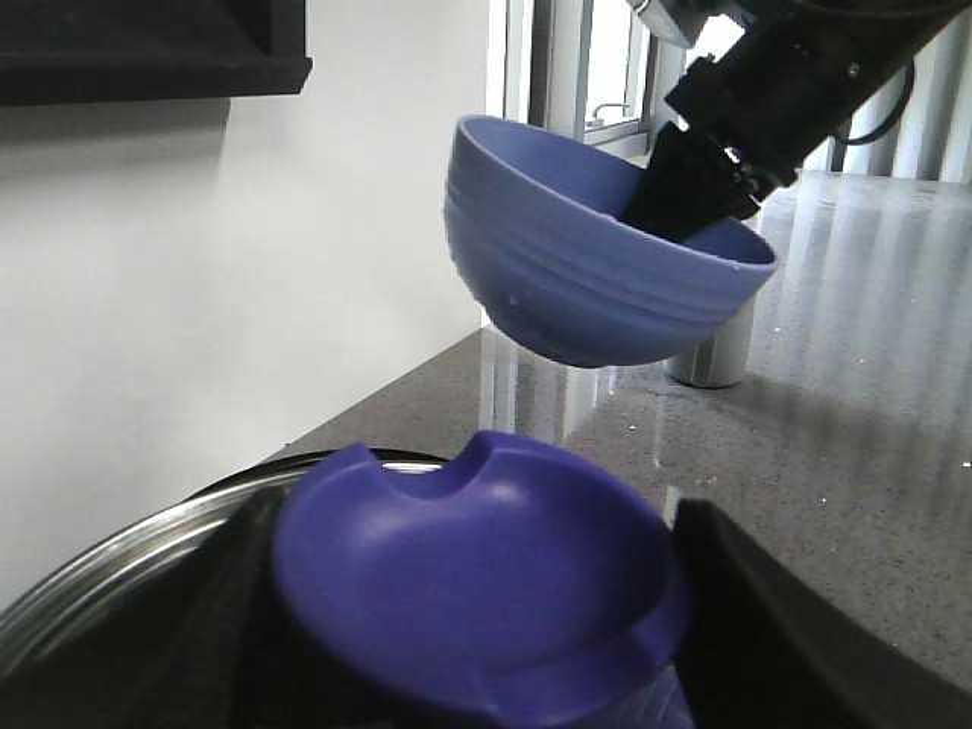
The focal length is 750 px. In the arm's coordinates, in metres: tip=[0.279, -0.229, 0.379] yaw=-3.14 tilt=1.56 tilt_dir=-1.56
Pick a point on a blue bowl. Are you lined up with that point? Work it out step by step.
Blue bowl: at (593, 292)
Spot straight below the gripper: (484, 546)
Error right in the image ~ 0.043 m
Error up in the image ~ 0.179 m
Image right, in the arm's axes = (cos(yaw), sin(yaw)) = (cos(-3.14), sin(-3.14)) = (-1.000, -0.002)
Image up, in the arm's axes = (-sin(yaw), cos(yaw)) = (0.002, -1.000)
Move = error right * image right + error up * image up = 0.043 * (-1.000, -0.002) + 0.179 * (0.002, -1.000) = (-0.043, -0.179) m
Goal = tip + move = (0.279, -0.229) + (-0.043, -0.179) = (0.236, -0.408) m
Distance to move = sqrt((-0.043)**2 + (-0.179)**2) = 0.184 m
Lined up (within 0.02 m)? 0.184 >= 0.02, so no
